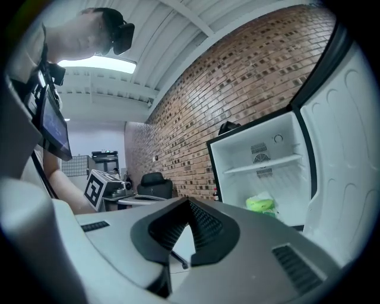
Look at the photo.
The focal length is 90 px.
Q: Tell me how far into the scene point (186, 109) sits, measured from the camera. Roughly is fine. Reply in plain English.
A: Looking through the camera, point (186, 109) is about 102 cm away.
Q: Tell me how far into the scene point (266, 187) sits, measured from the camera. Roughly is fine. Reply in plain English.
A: Looking through the camera, point (266, 187) is about 38 cm away.
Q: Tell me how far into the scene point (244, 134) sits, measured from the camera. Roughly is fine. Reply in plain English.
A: Looking through the camera, point (244, 134) is about 33 cm away.
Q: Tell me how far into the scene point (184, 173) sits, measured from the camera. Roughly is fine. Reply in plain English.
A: Looking through the camera, point (184, 173) is about 108 cm away.
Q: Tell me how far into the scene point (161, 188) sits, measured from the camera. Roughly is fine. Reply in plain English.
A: Looking through the camera, point (161, 188) is about 112 cm away.
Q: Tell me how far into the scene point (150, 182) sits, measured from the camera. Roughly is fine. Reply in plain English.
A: Looking through the camera, point (150, 182) is about 110 cm away.
